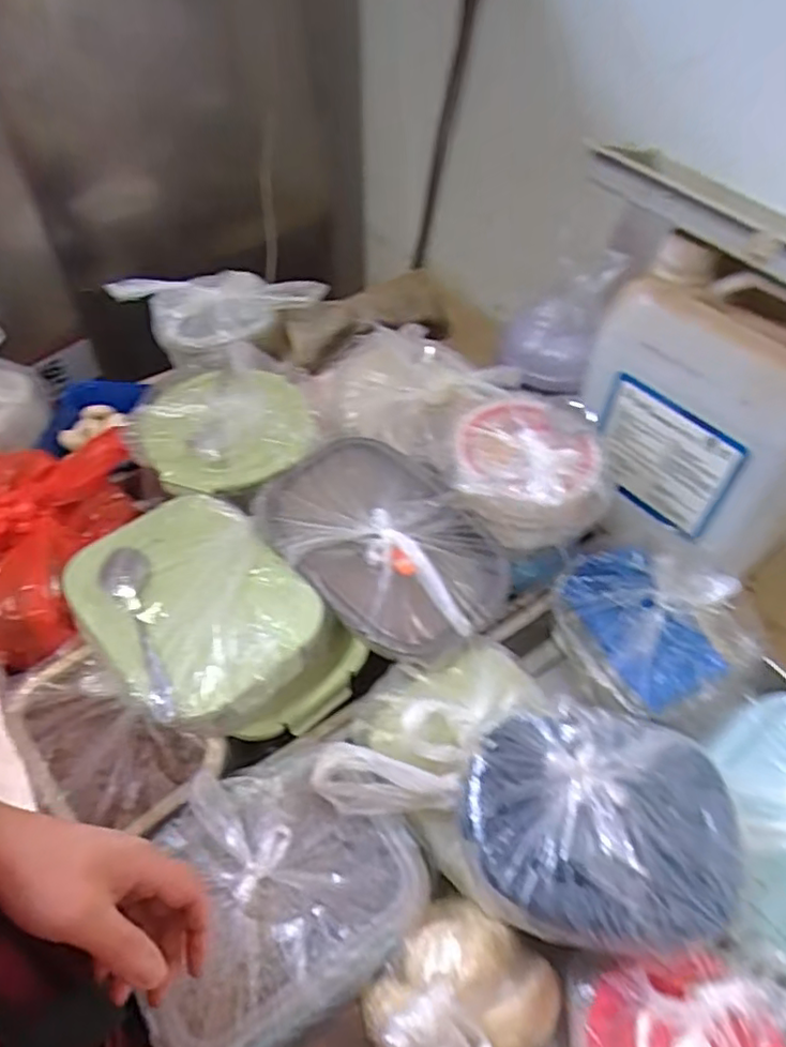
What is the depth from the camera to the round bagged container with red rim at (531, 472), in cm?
59.8
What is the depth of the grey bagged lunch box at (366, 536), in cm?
57.2
